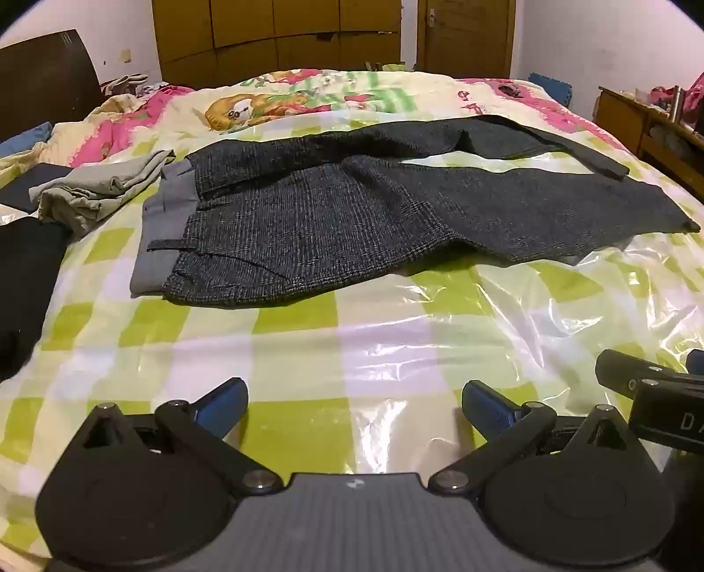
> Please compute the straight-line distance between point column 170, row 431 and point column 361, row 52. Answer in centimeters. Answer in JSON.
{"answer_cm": 233.8}
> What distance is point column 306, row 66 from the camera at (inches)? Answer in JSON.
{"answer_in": 68.0}
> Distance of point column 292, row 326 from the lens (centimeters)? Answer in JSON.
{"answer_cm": 20.1}
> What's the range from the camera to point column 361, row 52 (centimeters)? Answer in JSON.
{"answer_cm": 169.6}
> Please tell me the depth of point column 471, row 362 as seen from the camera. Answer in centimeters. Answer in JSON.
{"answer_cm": 17.8}
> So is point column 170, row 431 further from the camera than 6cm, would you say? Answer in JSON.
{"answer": true}
